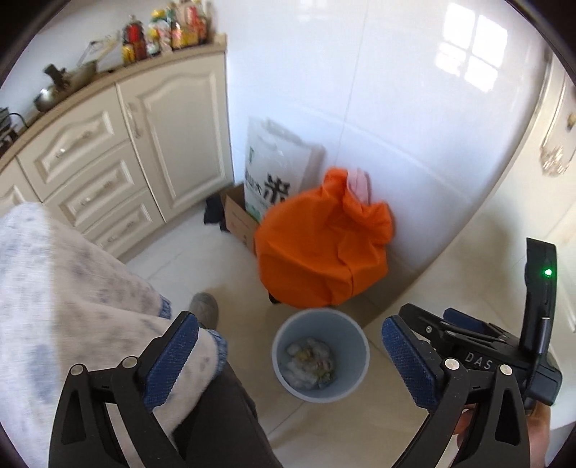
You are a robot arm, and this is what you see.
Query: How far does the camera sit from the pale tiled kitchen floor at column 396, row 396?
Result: 64.1 cm
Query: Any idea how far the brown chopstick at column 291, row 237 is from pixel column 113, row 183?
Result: This image doesn't seem to have a brown chopstick in it.
